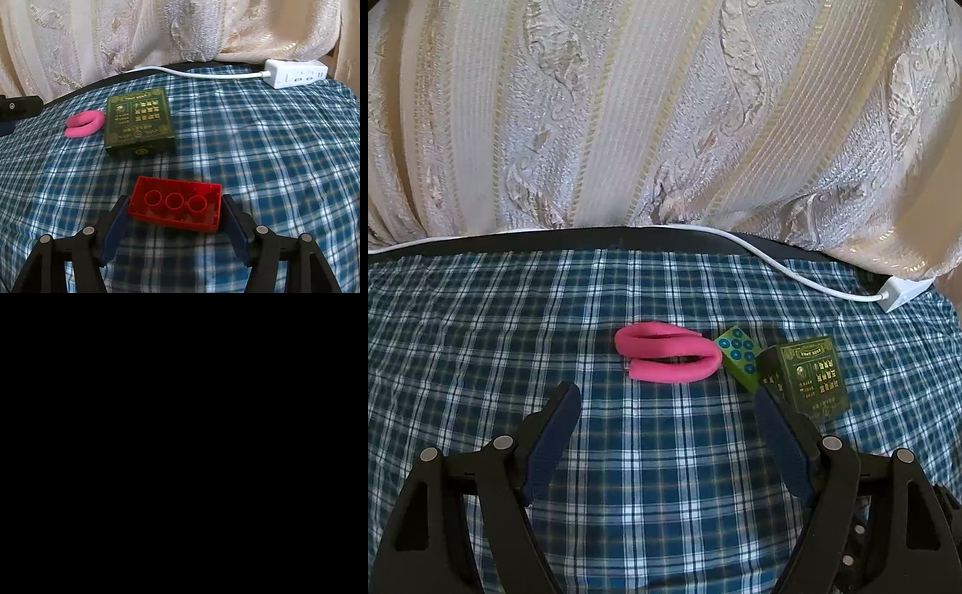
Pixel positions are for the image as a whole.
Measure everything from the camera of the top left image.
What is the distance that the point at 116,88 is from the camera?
29.9cm

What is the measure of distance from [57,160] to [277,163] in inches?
10.78

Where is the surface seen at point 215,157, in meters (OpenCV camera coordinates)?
(0.034, 0.010, 0.155)

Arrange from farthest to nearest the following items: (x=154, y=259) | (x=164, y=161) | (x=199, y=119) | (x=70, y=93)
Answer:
(x=70, y=93), (x=199, y=119), (x=164, y=161), (x=154, y=259)

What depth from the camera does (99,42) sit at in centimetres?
25.9

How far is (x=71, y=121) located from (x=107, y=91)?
113 mm

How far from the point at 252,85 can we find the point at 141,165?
0.700ft

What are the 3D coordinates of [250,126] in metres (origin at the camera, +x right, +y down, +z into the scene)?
(0.081, -0.023, 0.174)

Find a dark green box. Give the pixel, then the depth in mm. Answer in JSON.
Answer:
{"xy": [139, 120], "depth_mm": 149}

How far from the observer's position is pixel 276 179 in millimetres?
129

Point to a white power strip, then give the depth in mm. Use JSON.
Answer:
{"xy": [296, 77], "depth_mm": 218}

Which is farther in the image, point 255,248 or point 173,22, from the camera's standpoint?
point 173,22

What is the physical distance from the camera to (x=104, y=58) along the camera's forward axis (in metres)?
0.292

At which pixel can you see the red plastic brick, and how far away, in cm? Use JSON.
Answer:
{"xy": [176, 210], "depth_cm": 10.1}

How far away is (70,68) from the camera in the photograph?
30.4 cm

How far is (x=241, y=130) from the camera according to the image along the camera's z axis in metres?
0.174

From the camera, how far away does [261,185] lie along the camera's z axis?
5.04 inches

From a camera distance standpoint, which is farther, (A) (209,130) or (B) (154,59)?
(B) (154,59)

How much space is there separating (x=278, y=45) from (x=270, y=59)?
1.59 inches

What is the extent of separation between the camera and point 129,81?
312 millimetres

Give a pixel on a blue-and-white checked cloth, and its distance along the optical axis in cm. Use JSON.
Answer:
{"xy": [269, 148], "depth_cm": 15.3}
